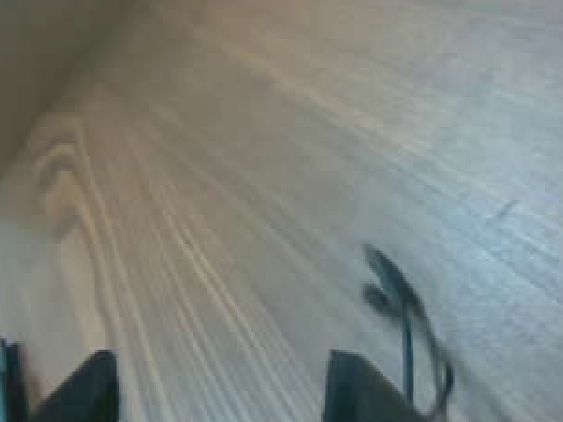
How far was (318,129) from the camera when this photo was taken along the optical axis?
1.390 ft

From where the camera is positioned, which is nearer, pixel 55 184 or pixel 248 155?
pixel 248 155

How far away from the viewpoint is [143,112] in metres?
0.631

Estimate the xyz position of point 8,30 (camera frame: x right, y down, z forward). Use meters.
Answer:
(-0.389, -0.256, 0.796)

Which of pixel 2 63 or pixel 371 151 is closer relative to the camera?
pixel 371 151

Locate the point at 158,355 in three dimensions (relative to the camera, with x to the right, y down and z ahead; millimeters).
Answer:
(-89, 103, 429)

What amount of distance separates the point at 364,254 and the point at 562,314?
11.2 cm

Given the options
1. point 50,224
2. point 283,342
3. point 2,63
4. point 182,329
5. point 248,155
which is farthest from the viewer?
point 2,63

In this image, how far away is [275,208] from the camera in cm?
41.6

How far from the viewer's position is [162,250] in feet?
1.591

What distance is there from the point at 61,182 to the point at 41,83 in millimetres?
236

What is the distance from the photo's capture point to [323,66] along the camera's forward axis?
45.4 centimetres

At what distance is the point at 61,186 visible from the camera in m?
0.692

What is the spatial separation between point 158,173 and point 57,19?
41.9 cm

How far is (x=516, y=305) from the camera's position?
0.279m

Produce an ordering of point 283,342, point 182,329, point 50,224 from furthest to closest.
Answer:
point 50,224 > point 182,329 > point 283,342

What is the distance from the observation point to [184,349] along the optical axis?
41.3cm

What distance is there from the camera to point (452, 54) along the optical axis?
37.1 cm

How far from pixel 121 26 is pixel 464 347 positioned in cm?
69.4

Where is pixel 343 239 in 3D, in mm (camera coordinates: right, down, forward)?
(36, 16, 362)

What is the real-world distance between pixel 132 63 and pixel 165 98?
0.141 meters

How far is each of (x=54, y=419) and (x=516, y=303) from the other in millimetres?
248

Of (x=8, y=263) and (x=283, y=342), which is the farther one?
(x=8, y=263)
